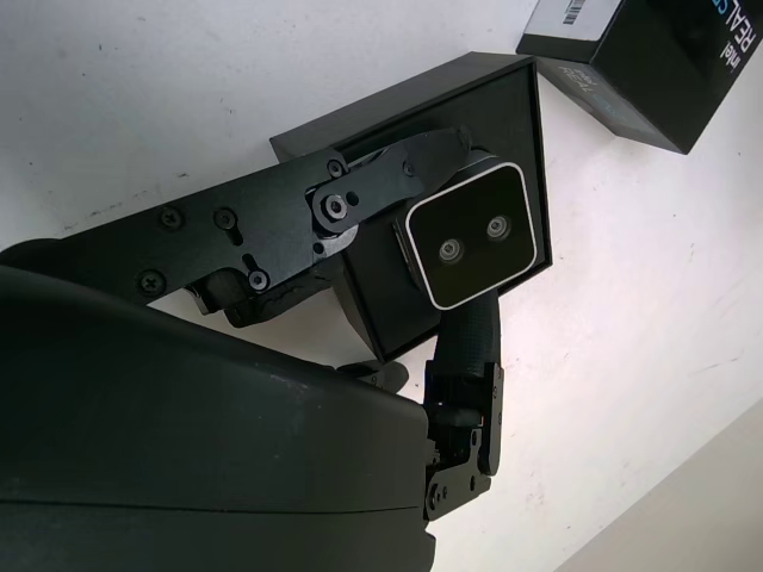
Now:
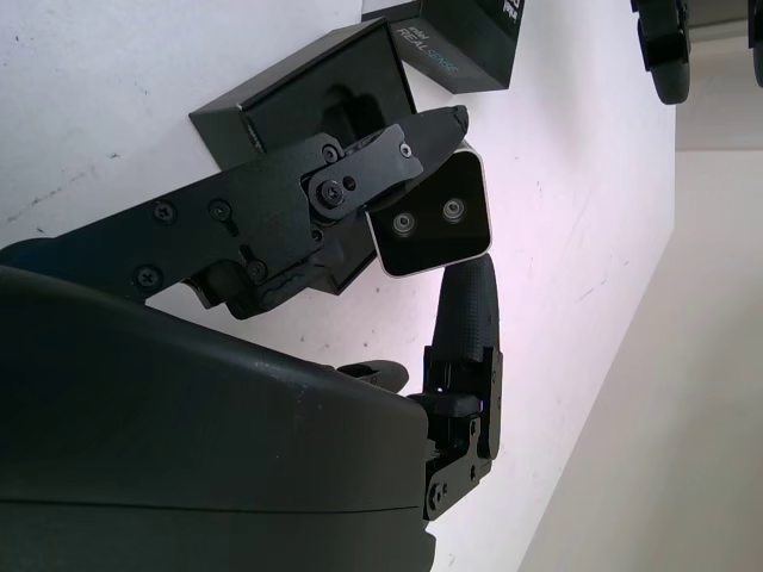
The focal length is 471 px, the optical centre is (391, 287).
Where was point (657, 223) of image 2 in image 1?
out of view
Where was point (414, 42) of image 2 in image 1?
[578, 82]
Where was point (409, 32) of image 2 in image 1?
[573, 73]
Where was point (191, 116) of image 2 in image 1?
[272, 140]
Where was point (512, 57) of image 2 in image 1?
[708, 117]
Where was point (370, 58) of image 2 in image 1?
[500, 115]
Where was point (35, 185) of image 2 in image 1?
[96, 198]
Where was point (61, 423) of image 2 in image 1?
on the gripper
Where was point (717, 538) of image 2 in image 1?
out of view
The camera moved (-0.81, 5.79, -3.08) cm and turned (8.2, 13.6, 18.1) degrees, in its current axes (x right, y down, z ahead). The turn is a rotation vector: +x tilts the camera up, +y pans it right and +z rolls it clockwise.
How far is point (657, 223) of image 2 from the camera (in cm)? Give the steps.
Same point in image 1: out of view, so can't triangulate
Depth ≈ 71.6 cm
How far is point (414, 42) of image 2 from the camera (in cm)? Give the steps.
Same point in image 1: (578, 82)
Lens distortion: small
Without the rotation = (578, 82) rotated by (-8.2, -13.6, -18.1) degrees = (398, 139)
Shift in y = 139 - 42 = 97 px
Pixels from centre = 139 - 287 = -148 px
Depth = (focal length * move down - pixels from centre * move ahead) / shift = (471 * 5.79 - (-148) * (-3.08)) / 97 = (2727.09 - 455.84) / 97 = 2271.25 / 97 = 23.4 cm
